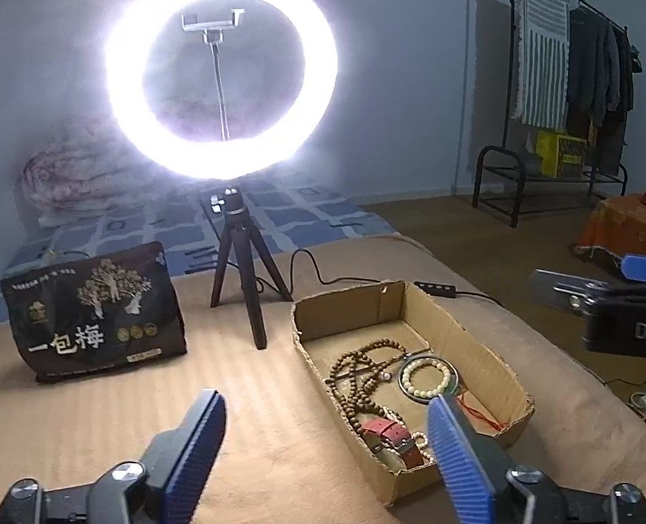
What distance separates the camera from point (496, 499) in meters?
0.062

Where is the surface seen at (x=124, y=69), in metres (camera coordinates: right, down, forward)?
(-0.217, -0.220, 0.338)

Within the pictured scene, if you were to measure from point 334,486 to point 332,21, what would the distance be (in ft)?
6.111

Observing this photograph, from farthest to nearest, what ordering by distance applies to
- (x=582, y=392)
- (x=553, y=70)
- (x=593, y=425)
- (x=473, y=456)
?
(x=553, y=70)
(x=582, y=392)
(x=593, y=425)
(x=473, y=456)

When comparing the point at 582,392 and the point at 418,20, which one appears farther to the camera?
the point at 418,20

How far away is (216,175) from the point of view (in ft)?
1.400

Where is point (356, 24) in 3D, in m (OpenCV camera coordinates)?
(0.162, -1.188, 1.602)

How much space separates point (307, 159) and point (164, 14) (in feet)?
5.021

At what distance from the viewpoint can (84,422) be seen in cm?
34.0

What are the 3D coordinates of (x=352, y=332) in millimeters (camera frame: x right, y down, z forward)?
(38, 92, 491)

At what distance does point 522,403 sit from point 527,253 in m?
1.423

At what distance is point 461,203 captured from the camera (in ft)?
6.904

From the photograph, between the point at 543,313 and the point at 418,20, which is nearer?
the point at 543,313

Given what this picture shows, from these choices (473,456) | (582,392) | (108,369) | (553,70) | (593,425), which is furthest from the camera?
(553,70)

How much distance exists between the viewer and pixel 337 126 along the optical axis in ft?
5.974

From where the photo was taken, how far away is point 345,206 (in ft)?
3.354

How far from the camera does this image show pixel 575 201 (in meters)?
2.298

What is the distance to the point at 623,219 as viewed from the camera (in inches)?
48.59

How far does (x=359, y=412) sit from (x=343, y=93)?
1.708 metres

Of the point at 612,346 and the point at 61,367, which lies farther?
the point at 61,367

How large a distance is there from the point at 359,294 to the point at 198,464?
40.7cm

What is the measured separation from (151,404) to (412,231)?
5.005 ft

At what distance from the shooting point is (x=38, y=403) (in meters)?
0.354
